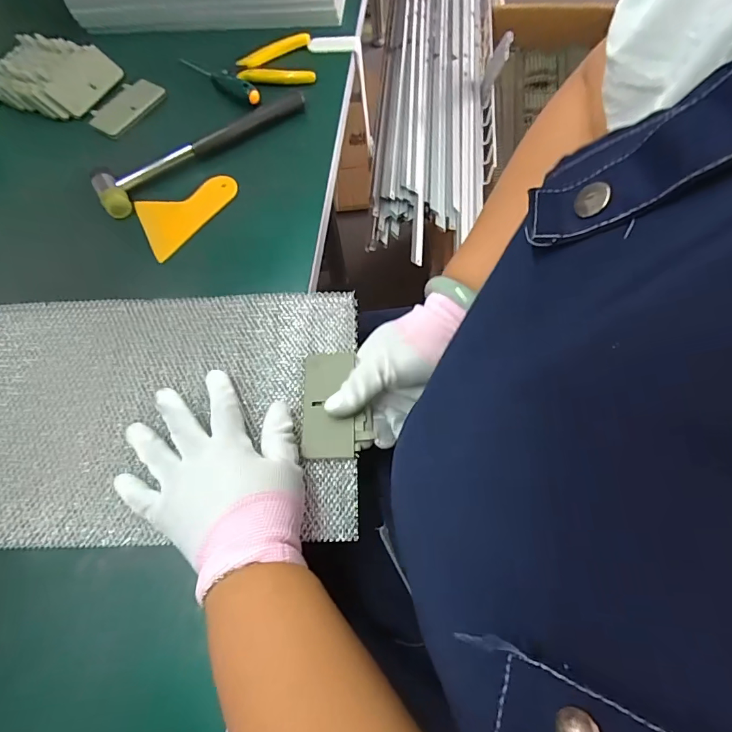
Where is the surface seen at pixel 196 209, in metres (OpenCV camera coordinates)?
(-0.168, -0.156, 0.433)

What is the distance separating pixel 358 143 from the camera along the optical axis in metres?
1.438

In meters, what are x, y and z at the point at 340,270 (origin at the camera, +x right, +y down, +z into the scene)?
(-0.076, -0.280, 1.275)

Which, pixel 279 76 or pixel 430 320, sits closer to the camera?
pixel 430 320

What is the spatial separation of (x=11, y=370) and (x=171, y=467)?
19.0 centimetres

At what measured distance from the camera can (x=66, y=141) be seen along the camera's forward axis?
0.491 meters

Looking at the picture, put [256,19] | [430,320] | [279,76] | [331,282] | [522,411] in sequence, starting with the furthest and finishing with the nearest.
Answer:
[331,282], [256,19], [279,76], [430,320], [522,411]

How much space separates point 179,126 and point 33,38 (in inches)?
8.16

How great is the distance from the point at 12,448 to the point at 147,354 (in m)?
0.124

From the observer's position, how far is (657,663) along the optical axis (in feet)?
0.365

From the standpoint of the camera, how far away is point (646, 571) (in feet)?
0.402

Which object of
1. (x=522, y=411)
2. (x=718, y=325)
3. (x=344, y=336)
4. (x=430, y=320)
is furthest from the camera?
(x=344, y=336)

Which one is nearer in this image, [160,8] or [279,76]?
[279,76]

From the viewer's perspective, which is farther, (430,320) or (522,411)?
(430,320)

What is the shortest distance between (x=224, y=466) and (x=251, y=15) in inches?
21.73

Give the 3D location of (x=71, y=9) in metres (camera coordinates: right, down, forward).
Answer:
(-0.368, -0.446, 0.544)

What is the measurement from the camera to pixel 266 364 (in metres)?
0.362

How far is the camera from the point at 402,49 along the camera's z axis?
2.423 feet

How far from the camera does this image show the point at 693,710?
0.332ft

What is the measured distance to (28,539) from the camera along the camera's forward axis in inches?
12.48

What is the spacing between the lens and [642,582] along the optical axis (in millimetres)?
122

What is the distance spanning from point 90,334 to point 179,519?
0.648 ft

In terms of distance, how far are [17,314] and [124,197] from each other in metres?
0.146
